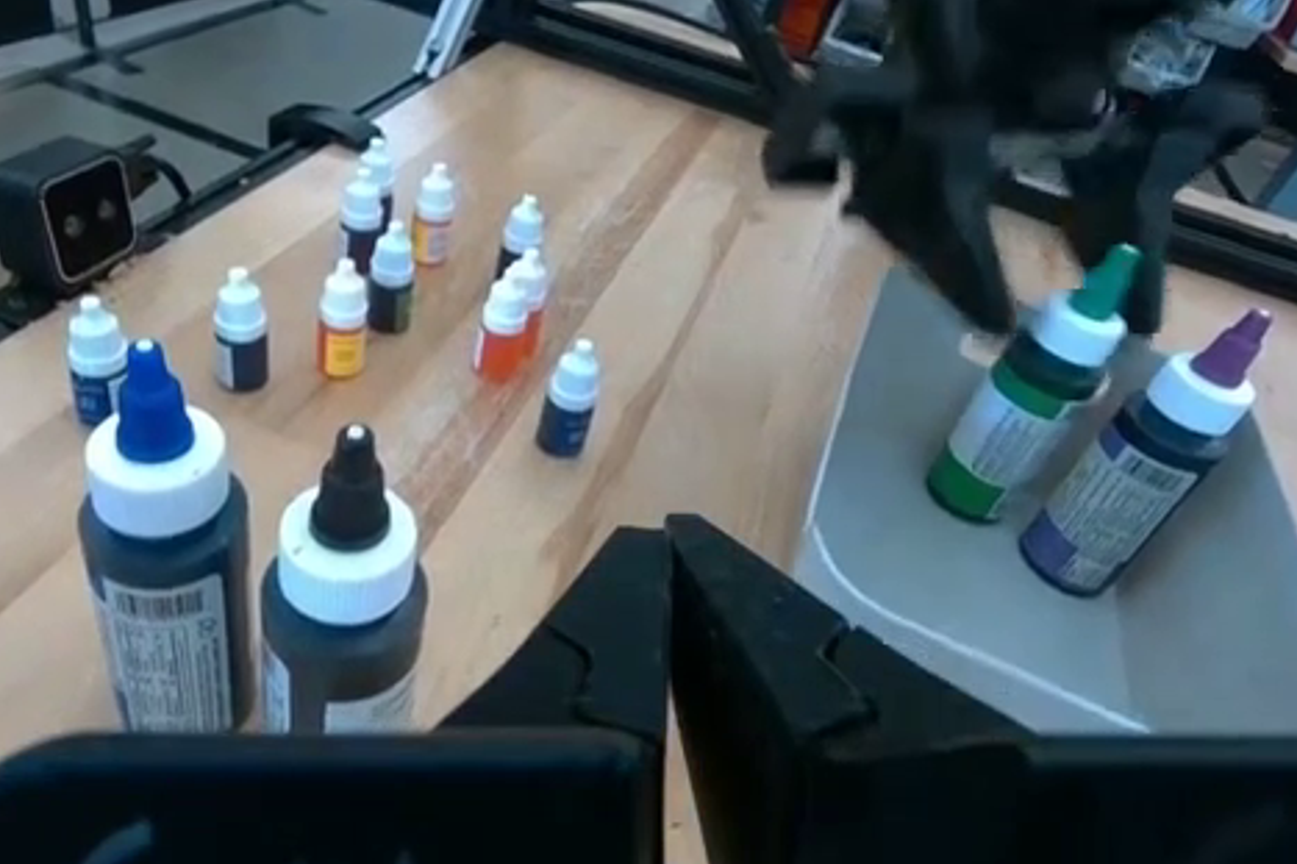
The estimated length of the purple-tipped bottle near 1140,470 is 11.9 centimeters.
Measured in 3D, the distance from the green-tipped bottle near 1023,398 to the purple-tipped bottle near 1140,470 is 4.3 centimeters.
